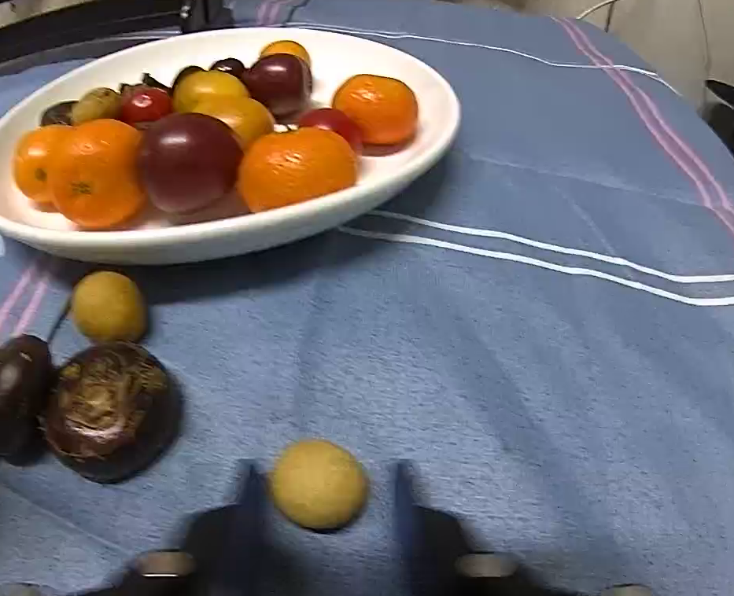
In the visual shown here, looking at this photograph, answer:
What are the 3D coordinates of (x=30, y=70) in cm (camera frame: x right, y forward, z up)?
(-34.0, 37.6, 25.2)

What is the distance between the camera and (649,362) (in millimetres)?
160

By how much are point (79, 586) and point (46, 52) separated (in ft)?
1.704

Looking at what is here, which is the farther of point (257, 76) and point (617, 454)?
point (257, 76)

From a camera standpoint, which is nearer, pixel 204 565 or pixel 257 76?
pixel 204 565

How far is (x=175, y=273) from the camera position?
0.574 ft

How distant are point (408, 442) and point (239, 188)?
10.8 cm

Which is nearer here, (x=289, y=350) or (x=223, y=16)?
(x=289, y=350)

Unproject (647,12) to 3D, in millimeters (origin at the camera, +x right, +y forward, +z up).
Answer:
(647, 830, 669)

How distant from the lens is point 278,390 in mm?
142

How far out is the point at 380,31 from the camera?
0.422 meters

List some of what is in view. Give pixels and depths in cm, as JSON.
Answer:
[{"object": "small yellow fruit", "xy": [318, 485], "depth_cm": 10.4}]

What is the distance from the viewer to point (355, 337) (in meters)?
0.158

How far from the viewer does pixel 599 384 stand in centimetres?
15.2

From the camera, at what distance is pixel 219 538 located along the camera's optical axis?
8.2 centimetres

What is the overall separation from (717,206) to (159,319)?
0.985 feet

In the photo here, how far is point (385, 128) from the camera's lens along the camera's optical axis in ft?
0.714

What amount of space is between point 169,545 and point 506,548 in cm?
8.9
